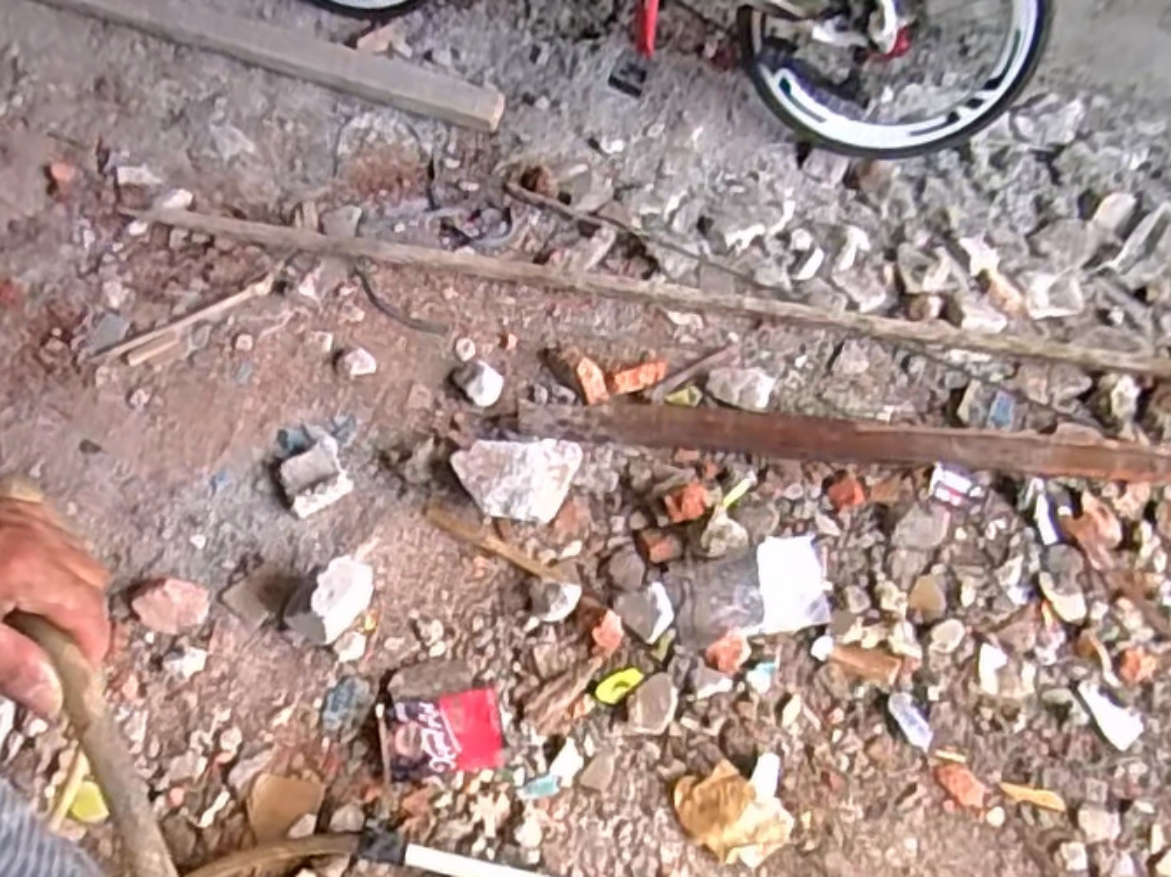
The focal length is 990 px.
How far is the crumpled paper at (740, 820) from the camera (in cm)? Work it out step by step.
Edges: (679, 779), (776, 851)
True size ≈ 14.5 cm
Size in pixels = √((776 − 679)² + (851 − 779)²) = 121 px
Distance from the camera = focal length × true size ÷ size in pixels = 990 × 14.5 ÷ 121 = 118.6 cm
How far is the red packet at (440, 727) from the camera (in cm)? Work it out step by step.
Edges: (381, 743), (503, 724)
True size ≈ 15.1 cm
Size in pixels = √((503 − 381)² + (743 − 724)²) = 123 px
Distance from the camera = focal length × true size ÷ size in pixels = 990 × 15.1 ÷ 123 = 121.5 cm
